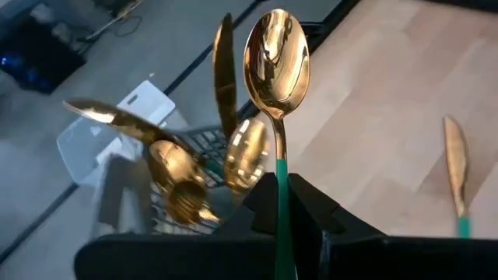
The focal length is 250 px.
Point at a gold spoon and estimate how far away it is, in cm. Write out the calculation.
Pixel: (177, 172)
Edge pixels: (167, 142), (193, 222)
Size in pixels = √((193 − 167)² + (222 − 142)²) = 84 px
Physical size ≈ 7.5 cm
Distance = focal length × physical size ÷ size in pixels = 250 × 7.5 ÷ 84 = 22.3 cm
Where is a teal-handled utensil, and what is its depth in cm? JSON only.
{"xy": [457, 162], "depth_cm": 29.9}
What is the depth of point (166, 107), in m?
1.412
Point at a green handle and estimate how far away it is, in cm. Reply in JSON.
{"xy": [284, 217], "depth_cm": 8.6}
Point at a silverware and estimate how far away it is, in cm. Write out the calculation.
Pixel: (223, 65)
Edge pixels: (214, 77), (234, 75)
Size in pixels = √((234 − 214)² + (77 − 75)²) = 20 px
Physical size ≈ 1.8 cm
Distance = focal length × physical size ÷ size in pixels = 250 × 1.8 ÷ 20 = 22.5 cm
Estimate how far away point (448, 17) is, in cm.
39.9
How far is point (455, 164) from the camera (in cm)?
29.8
